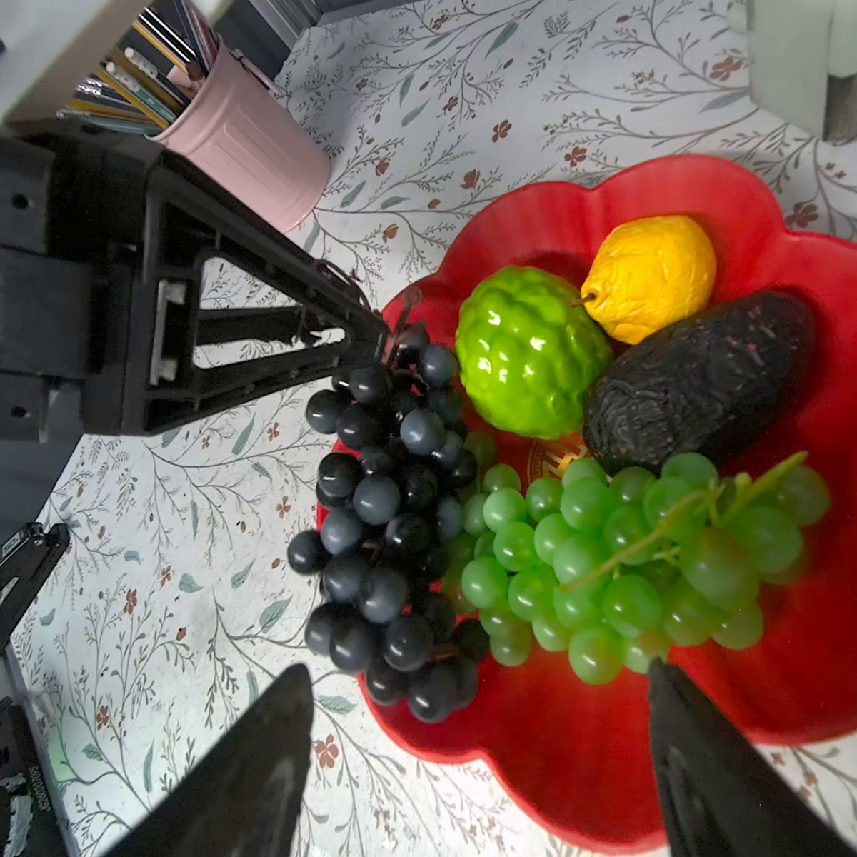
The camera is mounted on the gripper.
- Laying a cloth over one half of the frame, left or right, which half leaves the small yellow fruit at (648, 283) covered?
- Right
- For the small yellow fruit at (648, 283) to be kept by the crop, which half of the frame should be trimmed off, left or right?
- Left
